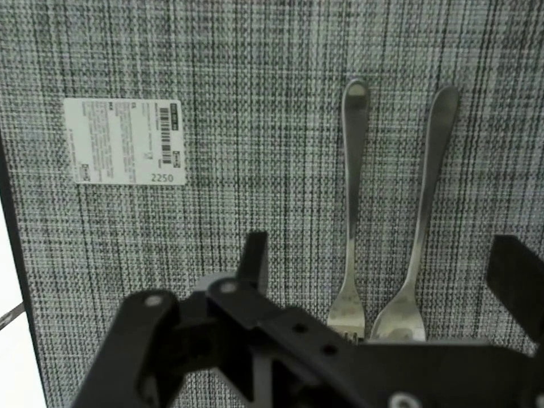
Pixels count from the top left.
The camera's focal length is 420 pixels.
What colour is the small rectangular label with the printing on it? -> The label is white with dark printing.
How far away from the viewer does the point at <454, 130> sit, in mm? -> about 210 millimeters
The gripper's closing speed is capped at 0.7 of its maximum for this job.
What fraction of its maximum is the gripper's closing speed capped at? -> 0.7 of its maximum
Camera distance of the spoon at <426, 198>, in mm? -> about 218 millimeters
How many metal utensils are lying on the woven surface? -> There are two metal utensils.
The fork at <353, 170> — depth, in mm? -> about 218 millimeters
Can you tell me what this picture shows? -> A black gripper is in front of a grey woven mat that has a fork, a spoon-like utensil and a printed white label on it.
